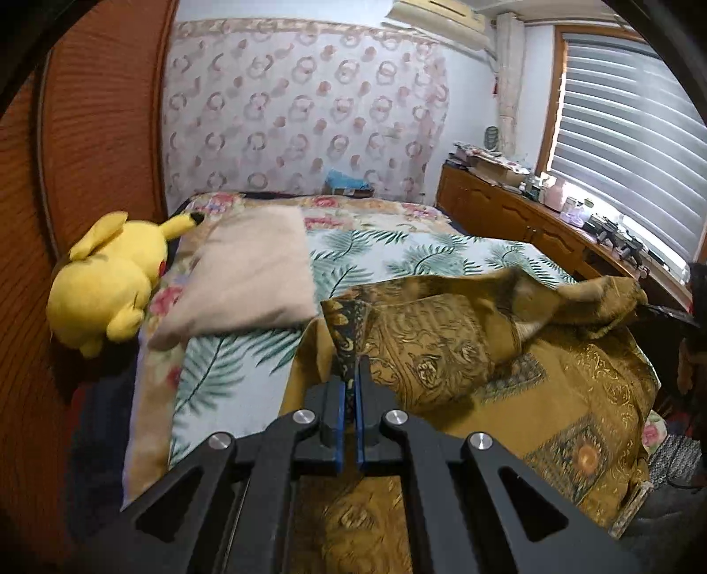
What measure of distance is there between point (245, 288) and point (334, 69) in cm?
207.3

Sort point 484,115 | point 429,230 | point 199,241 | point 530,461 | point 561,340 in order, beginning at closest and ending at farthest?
point 530,461
point 561,340
point 199,241
point 429,230
point 484,115

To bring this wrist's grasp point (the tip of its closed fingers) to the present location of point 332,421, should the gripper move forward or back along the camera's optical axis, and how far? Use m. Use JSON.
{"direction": "back", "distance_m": 0.052}

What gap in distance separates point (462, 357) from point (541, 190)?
2.03 metres

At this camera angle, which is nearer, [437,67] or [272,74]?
[272,74]

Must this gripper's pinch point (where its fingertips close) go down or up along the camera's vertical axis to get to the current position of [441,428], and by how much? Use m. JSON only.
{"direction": "down", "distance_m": 0.066}

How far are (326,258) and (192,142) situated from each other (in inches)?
77.18

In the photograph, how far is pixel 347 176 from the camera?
200.4 centimetres

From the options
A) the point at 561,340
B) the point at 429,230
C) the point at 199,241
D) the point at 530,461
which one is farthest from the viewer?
the point at 429,230

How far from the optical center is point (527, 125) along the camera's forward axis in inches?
60.93

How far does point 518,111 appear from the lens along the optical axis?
5.177ft

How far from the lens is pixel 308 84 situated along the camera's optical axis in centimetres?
153.1

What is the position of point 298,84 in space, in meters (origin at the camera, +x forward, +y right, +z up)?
(1.516, -0.383, 1.513)

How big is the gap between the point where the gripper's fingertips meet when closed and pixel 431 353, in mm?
61

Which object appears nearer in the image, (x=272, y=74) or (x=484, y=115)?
(x=272, y=74)

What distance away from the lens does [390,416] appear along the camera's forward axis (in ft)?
0.26

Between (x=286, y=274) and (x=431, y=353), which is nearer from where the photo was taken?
(x=431, y=353)

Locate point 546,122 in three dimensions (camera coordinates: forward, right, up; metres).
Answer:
(1.355, 1.500, 1.307)

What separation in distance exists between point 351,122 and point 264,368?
2.10 metres

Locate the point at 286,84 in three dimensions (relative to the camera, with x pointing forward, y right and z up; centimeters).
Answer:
(148.9, -46.7, 151.1)

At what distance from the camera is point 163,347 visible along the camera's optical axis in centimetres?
22.9

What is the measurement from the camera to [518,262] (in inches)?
18.06

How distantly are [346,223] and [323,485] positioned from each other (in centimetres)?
116.1

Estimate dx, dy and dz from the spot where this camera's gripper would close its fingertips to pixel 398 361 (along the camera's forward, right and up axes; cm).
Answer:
(2.5, 2.8, -0.6)

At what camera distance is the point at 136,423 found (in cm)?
32.0

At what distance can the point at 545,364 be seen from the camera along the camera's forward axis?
236 millimetres

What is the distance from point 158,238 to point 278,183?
1.56 metres
